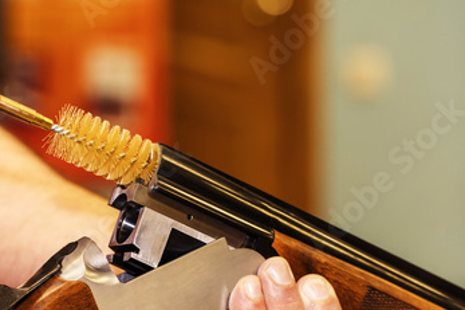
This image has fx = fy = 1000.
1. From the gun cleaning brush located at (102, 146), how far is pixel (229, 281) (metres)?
0.081
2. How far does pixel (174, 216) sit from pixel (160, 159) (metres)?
0.027
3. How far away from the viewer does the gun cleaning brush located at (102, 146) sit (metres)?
0.428
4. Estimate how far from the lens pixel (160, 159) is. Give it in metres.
0.429
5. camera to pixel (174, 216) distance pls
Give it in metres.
0.437
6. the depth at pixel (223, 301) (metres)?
0.438
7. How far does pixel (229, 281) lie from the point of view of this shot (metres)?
0.439
